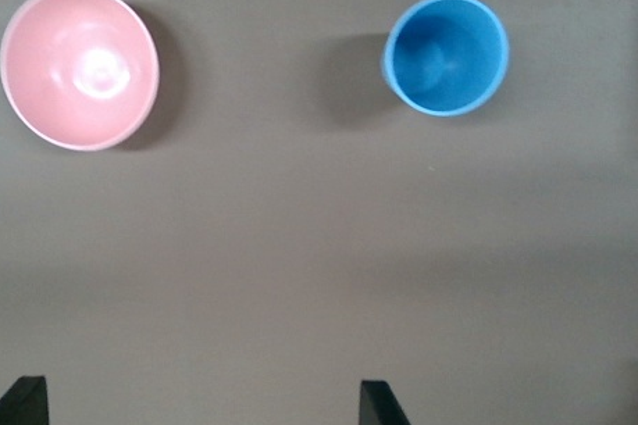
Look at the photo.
For the fingertips to be even with the pink bowl at 78,54, the arm must advance 34.7 centimetres.
Aligning the TCP with the pink bowl at 78,54 requires a shift to the left.
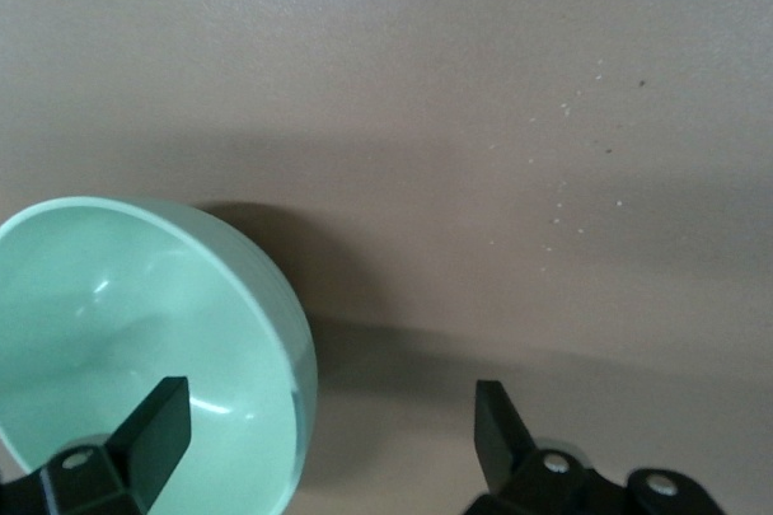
For the fingertips to be even with the green bowl at 99,298, the arm must advance 5.0 centimetres.
Aligning the TCP with the green bowl at 99,298 requires a shift to the left.
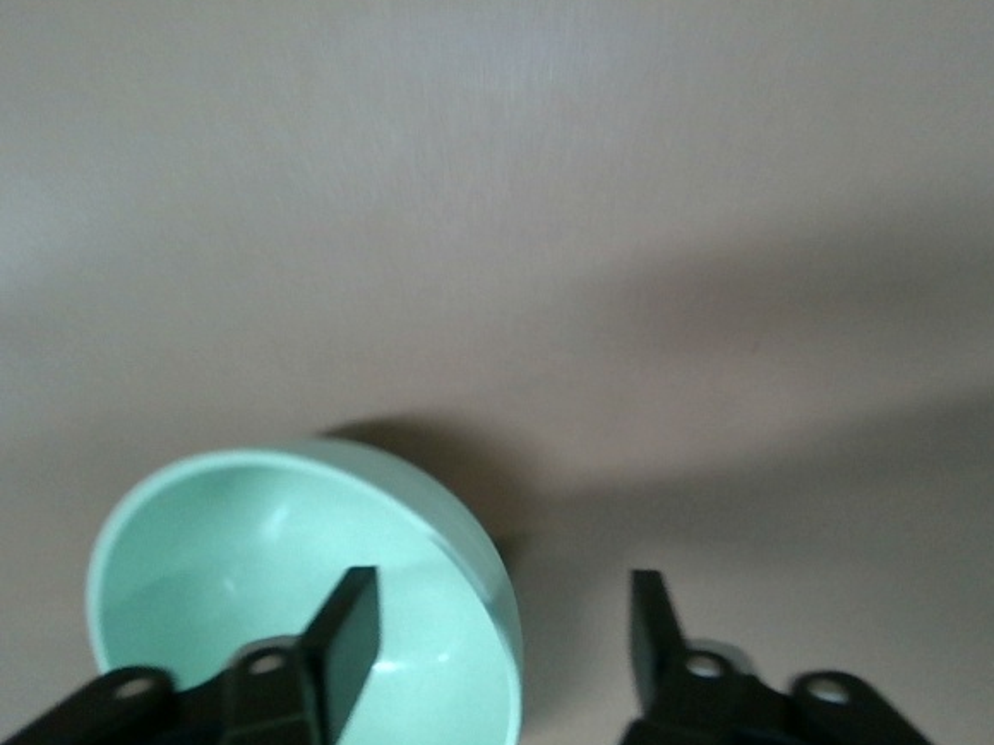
For the fingertips to be even with the green bowl at 223,554, the arm must advance 5.2 centimetres.
Aligning the TCP with the green bowl at 223,554 requires a shift to the left.
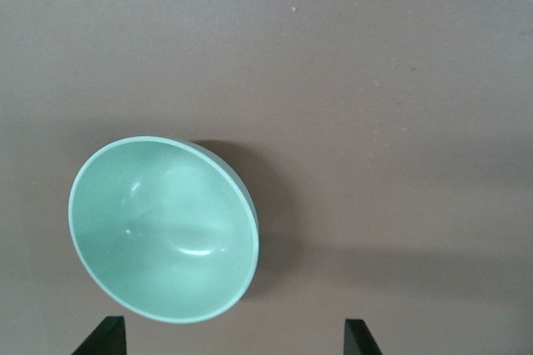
For the fingertips to be even with the green bowl at 161,215, the arm must advance 14.3 centimetres.
Aligning the TCP with the green bowl at 161,215 requires a shift to the left.
